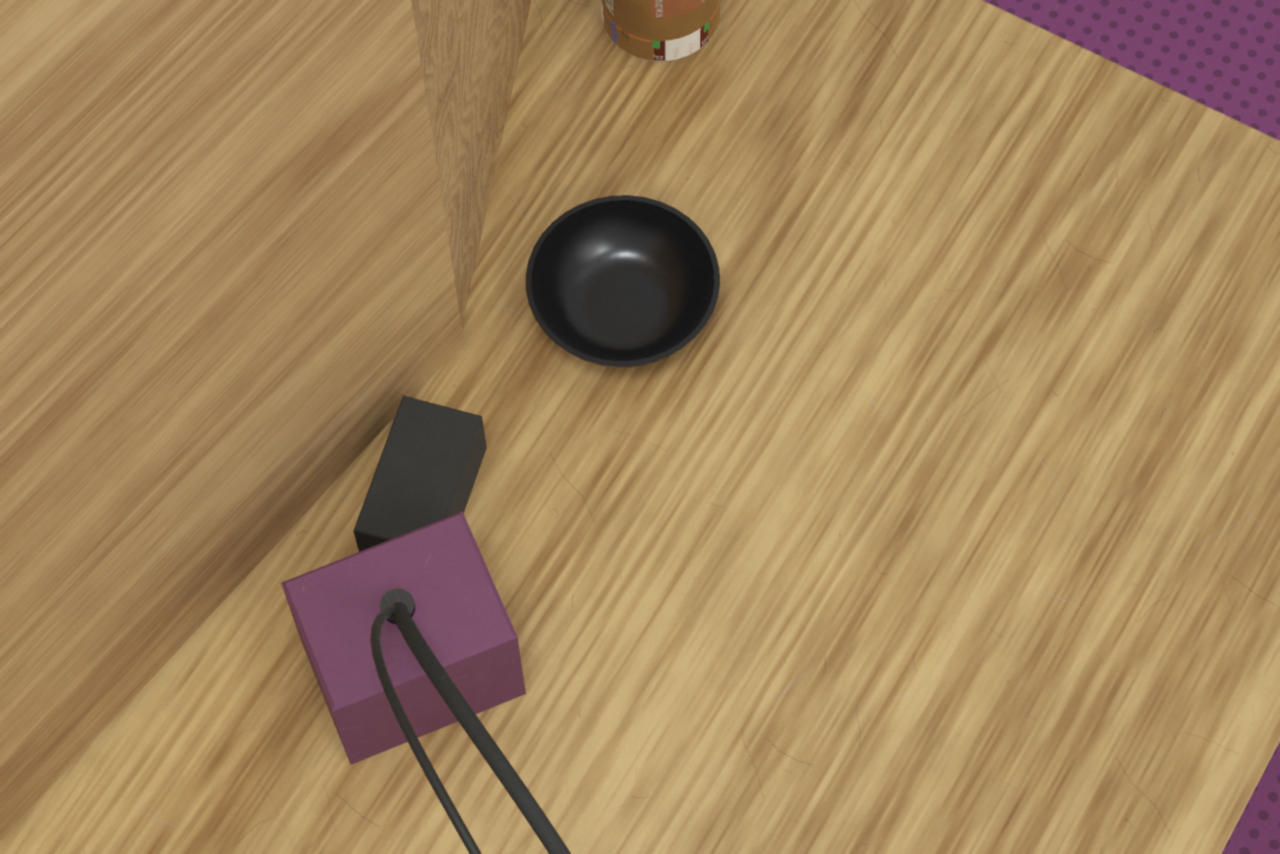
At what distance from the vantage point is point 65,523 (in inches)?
46.36

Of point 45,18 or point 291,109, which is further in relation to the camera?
point 291,109

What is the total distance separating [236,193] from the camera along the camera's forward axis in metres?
1.13

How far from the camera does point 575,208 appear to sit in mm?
1439

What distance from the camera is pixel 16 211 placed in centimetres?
99.5

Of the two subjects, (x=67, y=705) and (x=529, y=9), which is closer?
(x=67, y=705)

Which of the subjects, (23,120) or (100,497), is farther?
(100,497)

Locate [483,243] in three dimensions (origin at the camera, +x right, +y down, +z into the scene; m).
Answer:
(-0.083, -0.098, 1.465)

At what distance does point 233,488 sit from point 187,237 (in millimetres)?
216

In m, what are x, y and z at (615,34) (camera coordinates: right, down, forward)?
(-0.013, -0.215, 1.504)

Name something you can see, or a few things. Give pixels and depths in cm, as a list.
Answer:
- box (421,471): 136.4 cm

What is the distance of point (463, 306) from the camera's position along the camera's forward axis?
1.44 m

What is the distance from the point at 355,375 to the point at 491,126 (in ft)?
0.59

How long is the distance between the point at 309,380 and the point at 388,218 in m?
0.09

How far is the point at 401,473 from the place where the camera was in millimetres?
1364

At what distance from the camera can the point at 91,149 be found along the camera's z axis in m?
1.01

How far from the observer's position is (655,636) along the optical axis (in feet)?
4.49

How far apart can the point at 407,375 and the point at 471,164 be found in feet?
0.37
